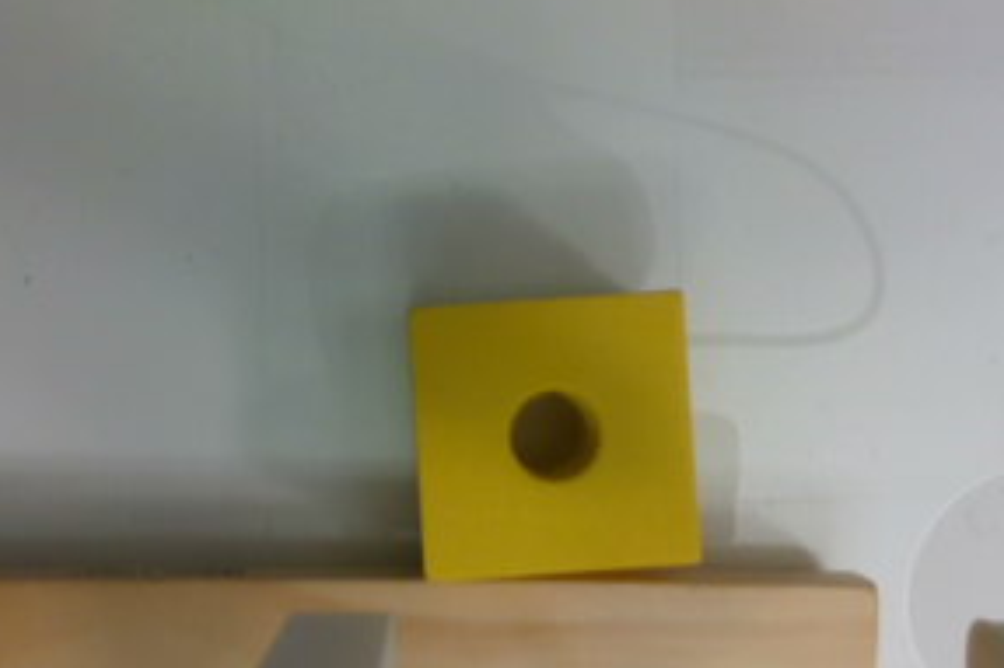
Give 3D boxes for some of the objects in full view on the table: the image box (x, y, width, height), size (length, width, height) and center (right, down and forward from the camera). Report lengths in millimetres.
yellow square block: [409, 294, 291, 287]; [49, 49, 30]; [8, 19, 208] mm

